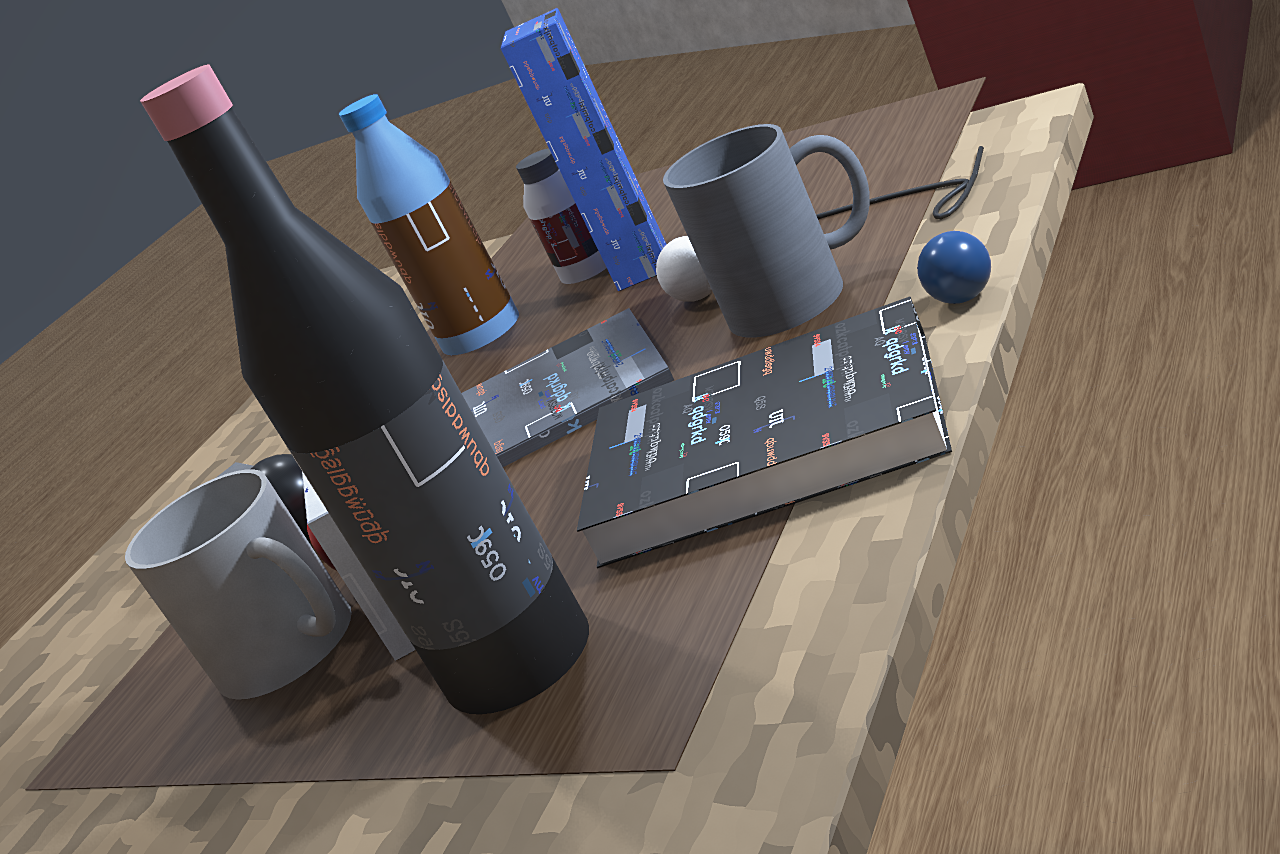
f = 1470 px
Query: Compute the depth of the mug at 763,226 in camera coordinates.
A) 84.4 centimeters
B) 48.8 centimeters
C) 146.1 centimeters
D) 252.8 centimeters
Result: A
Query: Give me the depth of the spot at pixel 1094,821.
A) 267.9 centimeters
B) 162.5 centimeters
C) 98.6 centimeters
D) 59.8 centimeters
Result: B
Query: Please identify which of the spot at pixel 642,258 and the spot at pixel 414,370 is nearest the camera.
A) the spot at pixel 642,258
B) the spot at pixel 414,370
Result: B
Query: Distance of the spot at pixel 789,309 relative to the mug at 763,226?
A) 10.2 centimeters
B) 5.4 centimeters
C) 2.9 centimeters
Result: B
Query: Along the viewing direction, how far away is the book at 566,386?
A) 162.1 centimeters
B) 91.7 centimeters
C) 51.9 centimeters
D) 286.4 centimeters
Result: B
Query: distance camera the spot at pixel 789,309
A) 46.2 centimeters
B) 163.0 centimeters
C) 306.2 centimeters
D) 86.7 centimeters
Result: D
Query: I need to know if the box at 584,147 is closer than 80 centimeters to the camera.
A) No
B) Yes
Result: A
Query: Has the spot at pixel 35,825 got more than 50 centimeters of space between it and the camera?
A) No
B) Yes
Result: B
